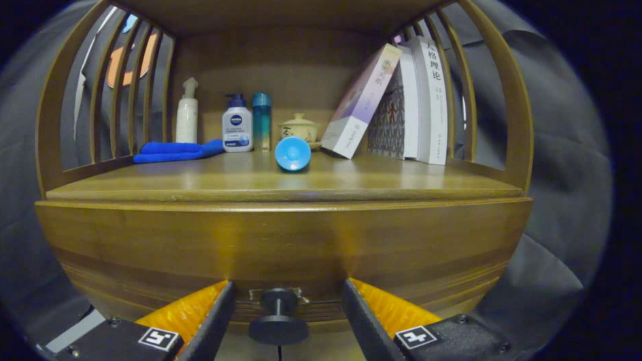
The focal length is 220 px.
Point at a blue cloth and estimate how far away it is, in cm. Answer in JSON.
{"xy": [156, 152], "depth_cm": 31.4}
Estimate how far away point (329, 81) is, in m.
0.410
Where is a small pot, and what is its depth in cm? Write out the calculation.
Location: (301, 128)
Endpoints: (279, 123), (317, 130)
Apparent span = sqrt((317 - 279)^2 + (130 - 123)^2) = 39 px
True span ≈ 6.9 cm
Depth = focal length * true span / apparent span = 220 * 6.9 / 39 = 38.9 cm
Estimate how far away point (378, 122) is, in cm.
39.3
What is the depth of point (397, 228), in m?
0.129
